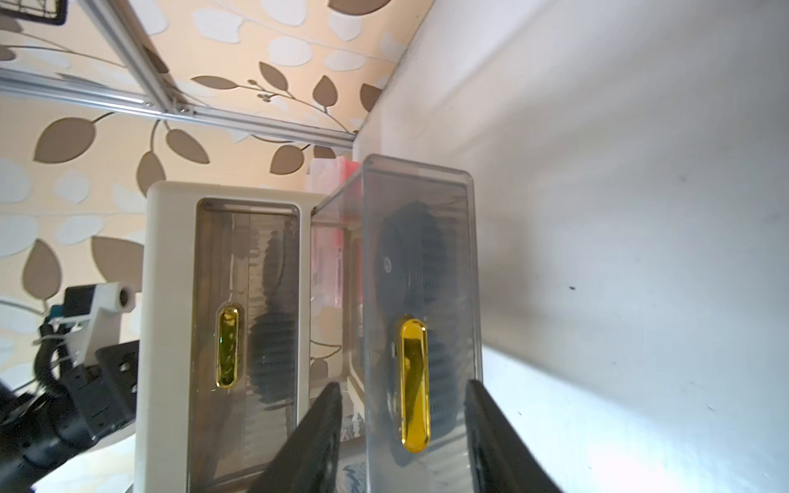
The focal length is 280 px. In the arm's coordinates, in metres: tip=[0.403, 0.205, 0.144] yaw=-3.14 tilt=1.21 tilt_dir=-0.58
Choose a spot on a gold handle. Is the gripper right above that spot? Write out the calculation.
Gold handle: pixel (414, 384)
Going straight down, the gripper lands at: (624, 353)
Error right in the picture ≈ -0.019 m
Error up in the picture ≈ -0.004 m
Picture right, in the arm's axes = (cos(yaw), sin(yaw)) = (cos(-3.14), sin(-3.14)) = (-1.000, -0.002)
Picture up, in the arm's axes = (-sin(yaw), cos(yaw)) = (0.002, -1.000)
Move = error right × picture right + error up × picture up = -0.019 × (-1.000, -0.002) + (-0.004) × (0.002, -1.000) = (0.019, 0.004) m
Target = tip + move = (0.403, 0.205) + (0.019, 0.004) = (0.422, 0.209) m
Length of the move = √(0.019² + 0.004²) = 0.019 m
Lined up (within 0.02 m)? 0.019 < 0.02, so yes
